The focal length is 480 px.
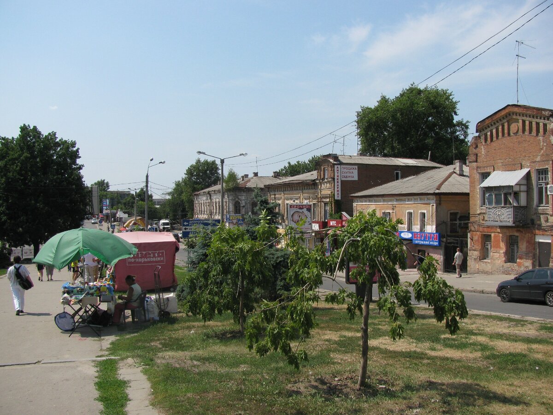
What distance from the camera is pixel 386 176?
46125 mm

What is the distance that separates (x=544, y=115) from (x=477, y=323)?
16454 mm

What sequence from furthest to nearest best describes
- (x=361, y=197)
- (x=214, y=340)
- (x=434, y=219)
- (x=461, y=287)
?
(x=361, y=197) > (x=434, y=219) > (x=461, y=287) > (x=214, y=340)

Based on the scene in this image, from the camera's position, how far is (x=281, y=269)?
15.5 meters

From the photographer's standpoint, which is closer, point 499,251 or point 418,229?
point 499,251

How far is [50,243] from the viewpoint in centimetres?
1291

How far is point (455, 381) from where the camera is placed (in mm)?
7891

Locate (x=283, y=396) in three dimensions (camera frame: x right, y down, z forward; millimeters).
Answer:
(107, 2838, 7246)

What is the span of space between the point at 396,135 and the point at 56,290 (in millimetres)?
49806

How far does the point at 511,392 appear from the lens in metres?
7.32

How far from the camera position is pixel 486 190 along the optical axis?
1147 inches

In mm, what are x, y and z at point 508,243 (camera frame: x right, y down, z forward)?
(13420, 2097, 27922)

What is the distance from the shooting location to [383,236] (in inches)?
262

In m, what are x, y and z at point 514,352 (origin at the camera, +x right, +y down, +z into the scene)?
(4.87, 2.96, 9.86)

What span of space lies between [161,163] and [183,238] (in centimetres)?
1410

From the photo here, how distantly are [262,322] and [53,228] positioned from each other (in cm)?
4222

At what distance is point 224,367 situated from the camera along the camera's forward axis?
8867 mm

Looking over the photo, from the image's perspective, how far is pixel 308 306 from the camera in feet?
21.5

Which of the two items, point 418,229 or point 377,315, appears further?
point 418,229

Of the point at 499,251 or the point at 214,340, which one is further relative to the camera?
the point at 499,251

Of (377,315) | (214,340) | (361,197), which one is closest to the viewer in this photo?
(214,340)

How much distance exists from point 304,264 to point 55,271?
92.5 ft

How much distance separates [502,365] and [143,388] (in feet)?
21.0
